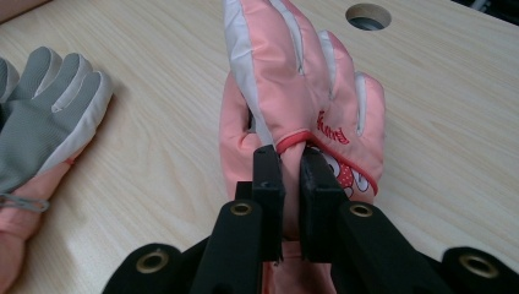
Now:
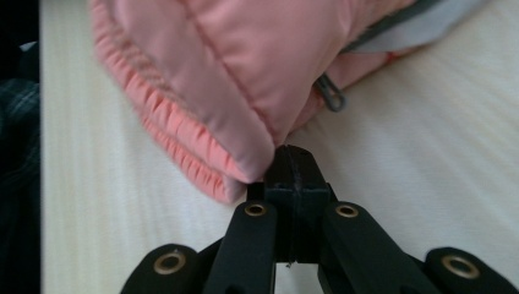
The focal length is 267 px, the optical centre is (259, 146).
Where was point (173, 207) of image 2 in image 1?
out of view
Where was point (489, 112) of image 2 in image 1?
[139, 195]
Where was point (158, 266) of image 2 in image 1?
on the gripper
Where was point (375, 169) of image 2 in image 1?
[75, 249]
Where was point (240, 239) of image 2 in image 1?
on the gripper
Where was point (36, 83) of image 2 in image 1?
out of view
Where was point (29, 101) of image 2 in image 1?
out of view
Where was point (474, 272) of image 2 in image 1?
on the gripper
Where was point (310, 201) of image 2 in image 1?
on the gripper
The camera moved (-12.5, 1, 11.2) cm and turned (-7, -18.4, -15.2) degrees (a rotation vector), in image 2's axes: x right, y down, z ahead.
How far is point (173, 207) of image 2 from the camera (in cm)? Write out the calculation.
In image 1: out of view, so can't triangulate
Estimated depth ≈ 12.7 cm
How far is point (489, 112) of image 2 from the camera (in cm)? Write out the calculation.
In image 1: (139, 195)
Lens distortion: small
Corrected for the turn = (139, 195) rotated by (7, 18.4, 15.2) degrees = (228, 140)
Parallax in x = 228 − 489 = -261 px
Pixels from centre = 228 − 259 = -31 px
Depth = (focal length × move right − pixels from centre × move ahead) / parallax = (267 × (-12.5) − (-31) × 11.2) / (-261) = (-3337.5 − (-347.2)) / (-261) = -2990.3 / (-261) = 11.5 cm
